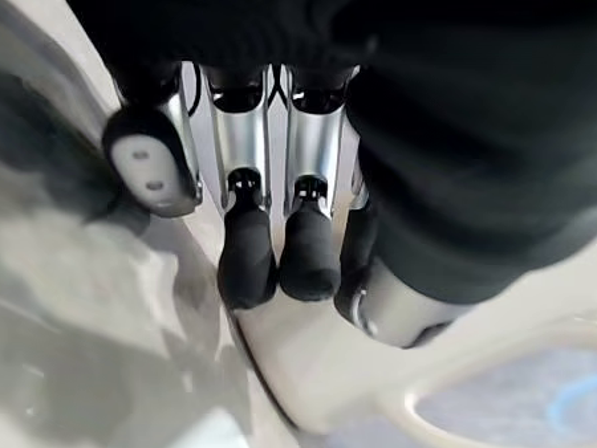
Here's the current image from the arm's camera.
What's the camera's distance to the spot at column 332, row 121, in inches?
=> Approx. 4.7 inches
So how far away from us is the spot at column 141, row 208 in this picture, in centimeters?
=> Approx. 11.4 centimeters
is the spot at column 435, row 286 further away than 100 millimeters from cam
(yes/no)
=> No
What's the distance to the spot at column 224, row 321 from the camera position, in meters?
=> Approx. 0.143 meters
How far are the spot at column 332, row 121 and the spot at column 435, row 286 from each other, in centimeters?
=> Approx. 5.7 centimeters
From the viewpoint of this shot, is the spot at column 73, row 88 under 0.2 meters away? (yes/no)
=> Yes
